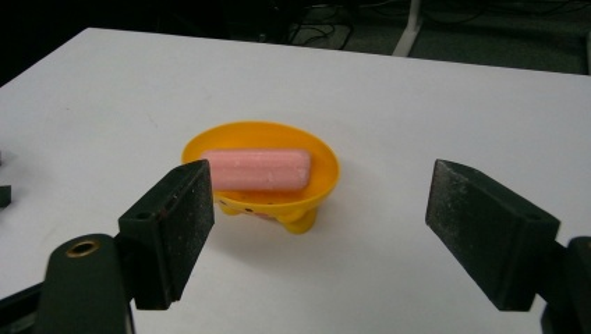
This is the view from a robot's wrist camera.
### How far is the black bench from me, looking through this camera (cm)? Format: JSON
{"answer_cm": null}

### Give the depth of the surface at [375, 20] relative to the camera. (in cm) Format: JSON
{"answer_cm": 164.0}

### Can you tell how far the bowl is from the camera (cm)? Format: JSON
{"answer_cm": 21.5}

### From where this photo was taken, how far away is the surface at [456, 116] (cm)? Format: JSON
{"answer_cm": 29.3}

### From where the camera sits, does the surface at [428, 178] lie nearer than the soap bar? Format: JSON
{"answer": false}

